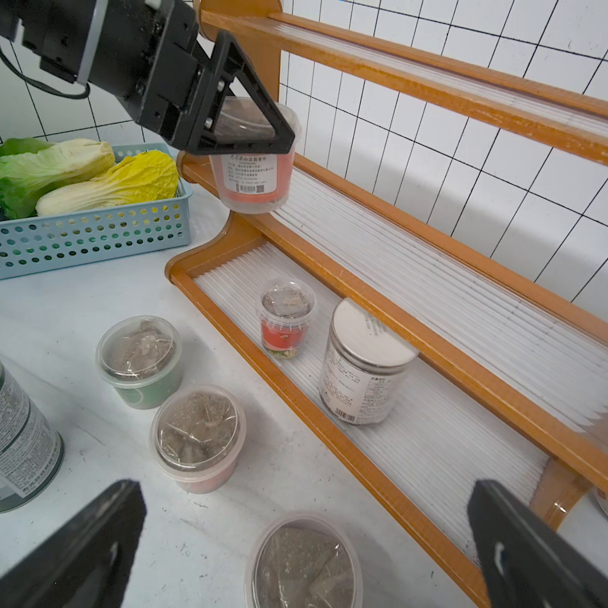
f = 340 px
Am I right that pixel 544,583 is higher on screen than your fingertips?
No.
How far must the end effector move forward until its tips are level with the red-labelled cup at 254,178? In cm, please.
24.1 cm.
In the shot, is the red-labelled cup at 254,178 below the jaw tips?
No.
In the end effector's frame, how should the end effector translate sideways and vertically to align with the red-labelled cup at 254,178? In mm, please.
47 mm left and 48 mm up.
